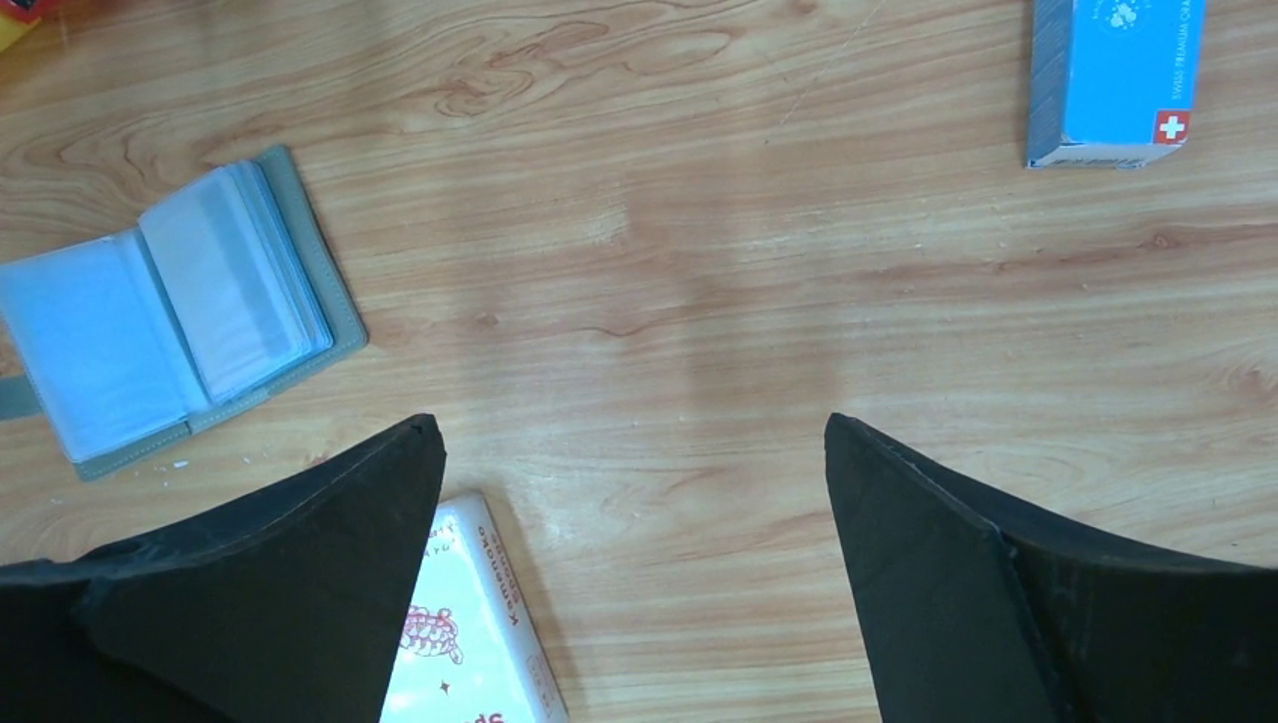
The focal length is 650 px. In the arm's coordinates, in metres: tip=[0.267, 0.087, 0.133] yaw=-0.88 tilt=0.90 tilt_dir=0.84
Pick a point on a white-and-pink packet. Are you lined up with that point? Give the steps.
White-and-pink packet: at (458, 634)
Going straight down, the gripper lands at: (677, 404)
Offset right in the picture ≈ -0.084 m
Offset up in the picture ≈ -0.091 m
Picture right, in the arm's axes = (cos(yaw), sin(yaw)) = (cos(-0.88), sin(-0.88)) = (0.637, -0.771)
Picture up, in the arm's axes = (-sin(yaw), cos(yaw)) = (0.771, 0.637)
Move = offset right × picture right + offset up × picture up = -0.084 × (0.637, -0.771) + (-0.091) × (0.771, 0.637) = (-0.124, 0.007) m
New position = tip + move = (0.267, 0.087) + (-0.124, 0.007) = (0.143, 0.094) m
Distance to move = √((-0.124)² + 0.007²) = 0.124 m
Lined up (within 0.02 m)? 0.124 ≥ 0.02, so no
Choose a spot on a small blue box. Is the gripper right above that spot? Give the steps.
Small blue box: at (1117, 77)
Going straight down, the gripper lands at: (677, 404)
Offset right in the picture ≈ 0.149 m
Offset up in the picture ≈ 0.106 m
Picture right, in the arm's axes = (cos(yaw), sin(yaw)) = (cos(-0.88), sin(-0.88)) = (0.637, -0.771)
Picture up, in the arm's axes = (-sin(yaw), cos(yaw)) = (0.771, 0.637)
Move = offset right × picture right + offset up × picture up = 0.149 × (0.637, -0.771) + 0.106 × (0.771, 0.637) = (0.177, -0.047) m
New position = tip + move = (0.267, 0.087) + (0.177, -0.047) = (0.444, 0.040) m
Distance to move = √(0.177² + (-0.047)²) = 0.183 m
Lined up (within 0.02 m)? 0.183 ≥ 0.02, so no
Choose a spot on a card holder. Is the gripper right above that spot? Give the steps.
Card holder: at (166, 323)
Going straight down, the gripper lands at: (677, 404)
Offset right in the picture ≈ -0.236 m
Offset up in the picture ≈ 0.038 m
Picture right, in the arm's axes = (cos(yaw), sin(yaw)) = (cos(-0.88), sin(-0.88)) = (0.637, -0.771)
Picture up, in the arm's axes = (-sin(yaw), cos(yaw)) = (0.771, 0.637)
Move = offset right × picture right + offset up × picture up = -0.236 × (0.637, -0.771) + 0.038 × (0.771, 0.637) = (-0.121, 0.206) m
New position = tip + move = (0.267, 0.087) + (-0.121, 0.206) = (0.146, 0.293) m
Distance to move = √((-0.121)² + 0.206²) = 0.239 m
Lined up (within 0.02 m)? 0.239 ≥ 0.02, so no
